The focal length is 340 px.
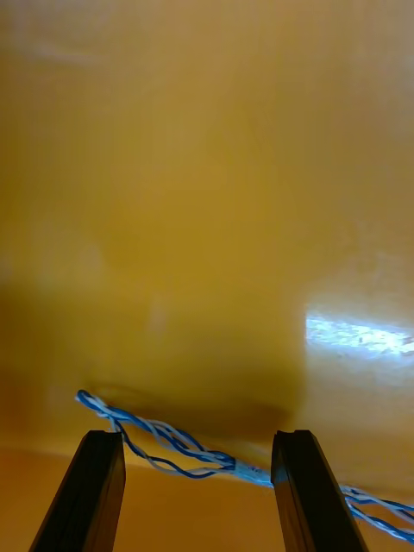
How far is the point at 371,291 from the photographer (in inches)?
2.94

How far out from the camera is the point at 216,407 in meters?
0.103

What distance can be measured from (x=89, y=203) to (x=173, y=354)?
0.148ft

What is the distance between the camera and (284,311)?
0.262 ft

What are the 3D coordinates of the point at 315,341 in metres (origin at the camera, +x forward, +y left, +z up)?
(0.085, -0.029, -0.016)

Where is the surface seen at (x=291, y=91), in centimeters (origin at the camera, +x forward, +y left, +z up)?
(5.4, -1.5, 3.0)

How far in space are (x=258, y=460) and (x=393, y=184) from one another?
0.329 feet

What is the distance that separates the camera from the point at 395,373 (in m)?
0.090

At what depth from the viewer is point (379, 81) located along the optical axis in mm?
51

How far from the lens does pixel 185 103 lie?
0.056 metres

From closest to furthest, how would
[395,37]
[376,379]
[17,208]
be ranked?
1. [395,37]
2. [17,208]
3. [376,379]

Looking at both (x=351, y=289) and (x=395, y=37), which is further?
(x=351, y=289)

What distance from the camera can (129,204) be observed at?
0.067 m

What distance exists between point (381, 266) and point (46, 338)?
0.084 m

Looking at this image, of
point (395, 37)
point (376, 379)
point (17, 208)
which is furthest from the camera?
point (376, 379)

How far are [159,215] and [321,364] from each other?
2.26 inches

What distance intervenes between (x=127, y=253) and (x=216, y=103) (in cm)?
3.5

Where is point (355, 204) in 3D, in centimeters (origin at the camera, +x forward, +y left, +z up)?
(6.3, -2.9, 1.3)

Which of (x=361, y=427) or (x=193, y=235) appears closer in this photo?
(x=193, y=235)

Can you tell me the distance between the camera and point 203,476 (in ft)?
0.416

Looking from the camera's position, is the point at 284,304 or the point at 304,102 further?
the point at 284,304

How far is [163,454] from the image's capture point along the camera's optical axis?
0.119m

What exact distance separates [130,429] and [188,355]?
0.039 metres
